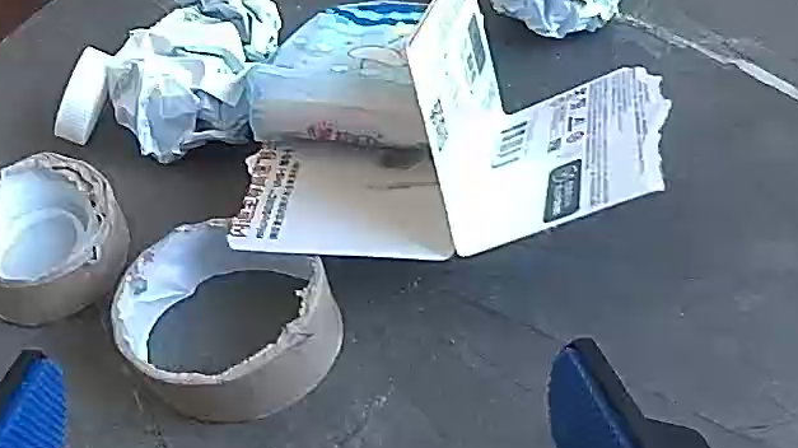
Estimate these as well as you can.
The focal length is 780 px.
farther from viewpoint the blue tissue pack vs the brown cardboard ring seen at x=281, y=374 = the blue tissue pack
